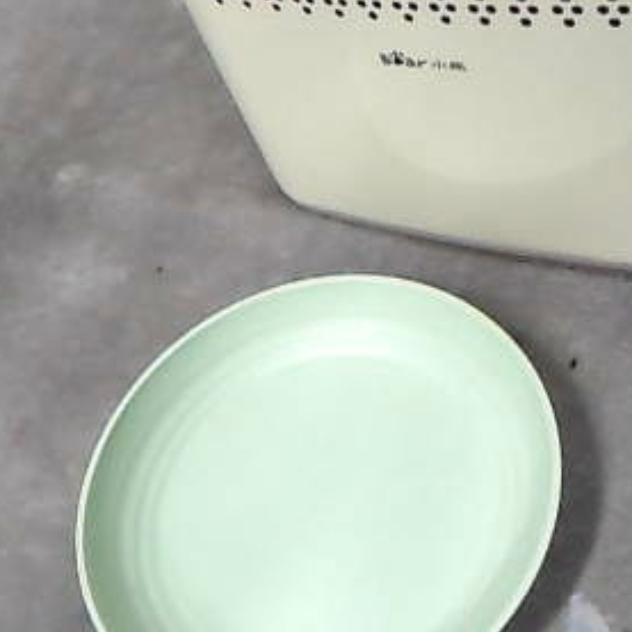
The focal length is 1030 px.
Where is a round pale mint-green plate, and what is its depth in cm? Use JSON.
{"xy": [316, 516], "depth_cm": 41.5}
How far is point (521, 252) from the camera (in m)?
0.42
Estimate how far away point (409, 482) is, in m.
0.41
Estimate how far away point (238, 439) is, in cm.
44.6
